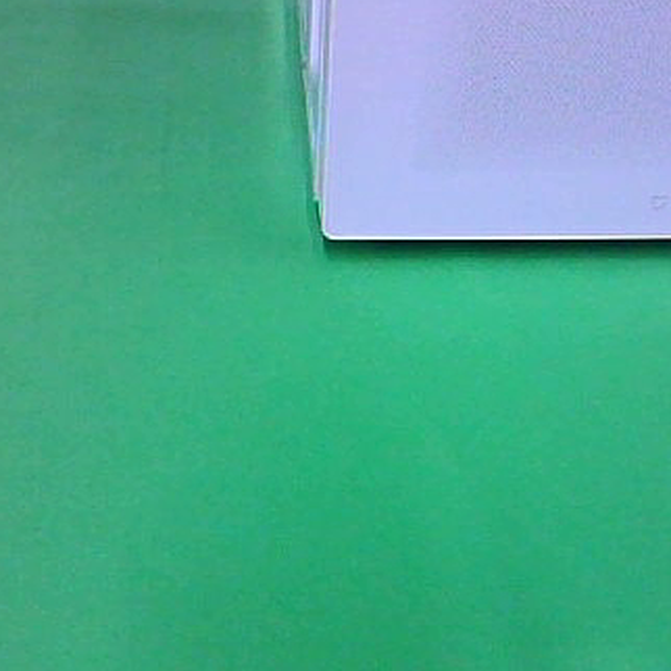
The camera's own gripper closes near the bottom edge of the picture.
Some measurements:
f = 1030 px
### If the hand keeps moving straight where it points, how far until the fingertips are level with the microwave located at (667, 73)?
35.6 centimeters in the pointing direction.

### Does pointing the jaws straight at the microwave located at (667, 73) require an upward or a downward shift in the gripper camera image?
Head up to aim at the microwave located at (667, 73).

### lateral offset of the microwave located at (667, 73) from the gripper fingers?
Approximately 13.2 centimeters right.

